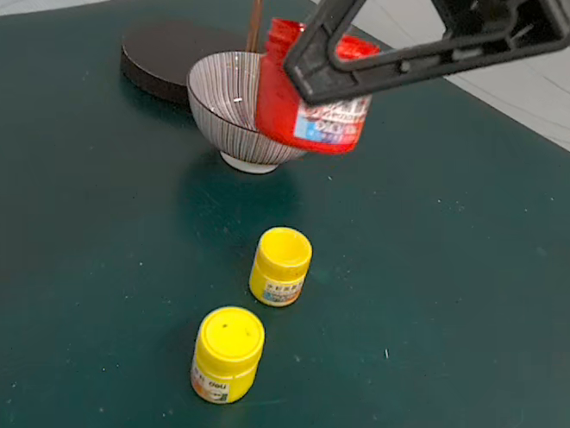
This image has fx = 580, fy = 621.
Next: the spot at pixel (563, 192) or the spot at pixel (487, 236), which is closer to the camera?

The spot at pixel (487, 236).

Say the depth of the spot at pixel (412, 346).

37.2cm.

what is distance of the spot at pixel (316, 211) to the camera

45.1cm.

